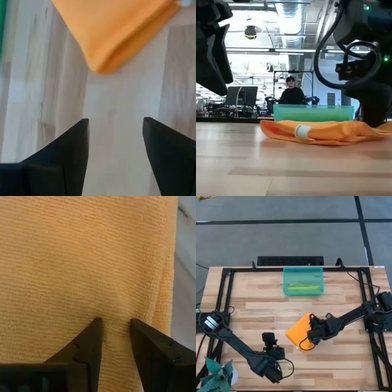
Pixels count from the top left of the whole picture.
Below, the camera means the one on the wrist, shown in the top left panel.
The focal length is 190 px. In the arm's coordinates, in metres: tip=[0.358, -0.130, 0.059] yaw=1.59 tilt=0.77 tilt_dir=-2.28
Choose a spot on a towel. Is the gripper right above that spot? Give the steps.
Towel: at (119, 22)
Going straight down, the gripper lands at: (155, 124)
Offset right in the picture ~ -0.025 m
Offset up in the picture ~ 0.097 m
Picture right, in the arm's axes = (cos(yaw), sin(yaw)) = (cos(1.59), sin(1.59)) = (-0.019, 1.000)
Picture up, in the arm's axes = (-sin(yaw), cos(yaw)) = (-1.000, -0.019)
Move = offset right * picture right + offset up * picture up = -0.025 * (-0.019, 1.000) + 0.097 * (-1.000, -0.019) = (-0.097, -0.027) m
New position = tip + move = (0.358, -0.130) + (-0.097, -0.027) = (0.261, -0.157) m
Length of the move = sqrt((-0.097)**2 + (-0.027)**2) = 0.101 m
Lined up (within 0.02 m)? 0.101 >= 0.02, so no
